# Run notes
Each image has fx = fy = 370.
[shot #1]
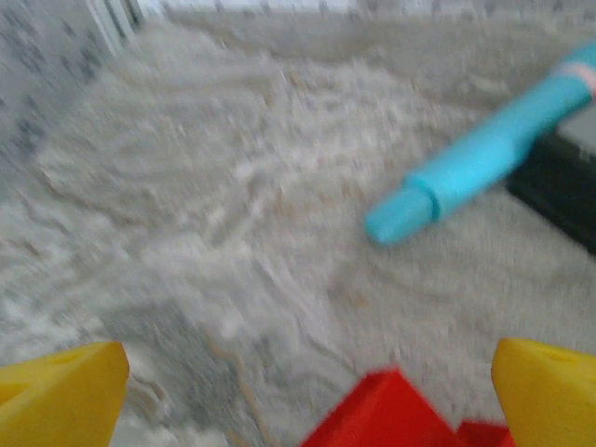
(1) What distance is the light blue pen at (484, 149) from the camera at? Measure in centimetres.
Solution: 20
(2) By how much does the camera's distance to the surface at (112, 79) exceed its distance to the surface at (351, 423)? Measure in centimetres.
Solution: 21
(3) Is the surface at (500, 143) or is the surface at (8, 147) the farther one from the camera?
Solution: surface at (8, 147)
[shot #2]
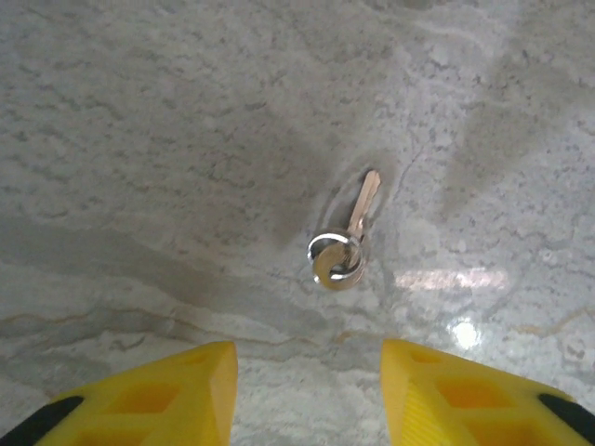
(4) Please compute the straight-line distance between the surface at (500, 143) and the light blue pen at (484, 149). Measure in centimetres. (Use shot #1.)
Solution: 1
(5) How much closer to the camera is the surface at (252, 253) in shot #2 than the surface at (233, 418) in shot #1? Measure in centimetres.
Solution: 6
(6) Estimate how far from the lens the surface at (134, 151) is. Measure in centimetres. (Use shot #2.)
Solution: 9
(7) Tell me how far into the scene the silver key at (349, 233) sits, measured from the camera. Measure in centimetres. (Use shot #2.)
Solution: 10
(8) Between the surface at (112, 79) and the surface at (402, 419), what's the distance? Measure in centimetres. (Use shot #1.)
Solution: 35
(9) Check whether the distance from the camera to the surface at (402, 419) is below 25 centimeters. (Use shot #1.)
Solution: yes
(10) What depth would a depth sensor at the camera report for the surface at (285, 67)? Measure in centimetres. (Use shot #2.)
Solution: 9
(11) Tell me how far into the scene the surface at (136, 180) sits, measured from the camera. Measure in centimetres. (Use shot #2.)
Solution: 9
